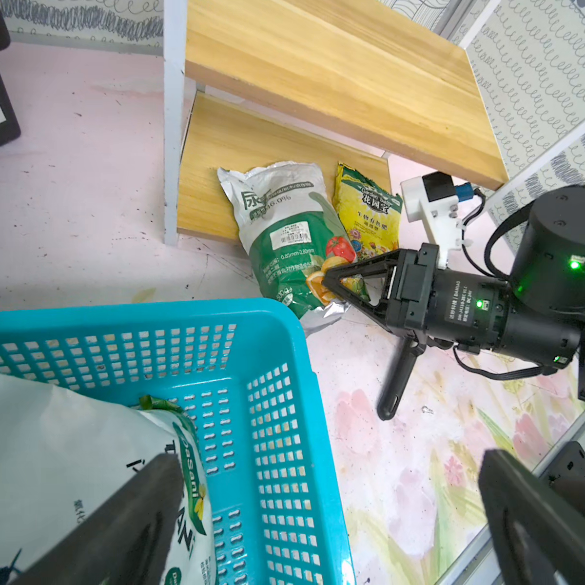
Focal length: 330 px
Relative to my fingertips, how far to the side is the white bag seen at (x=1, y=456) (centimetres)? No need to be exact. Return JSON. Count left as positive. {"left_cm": 13}
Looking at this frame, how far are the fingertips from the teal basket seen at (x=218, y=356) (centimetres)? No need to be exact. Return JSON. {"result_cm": 23}
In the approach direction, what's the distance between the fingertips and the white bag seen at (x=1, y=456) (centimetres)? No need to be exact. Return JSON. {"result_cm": 2}
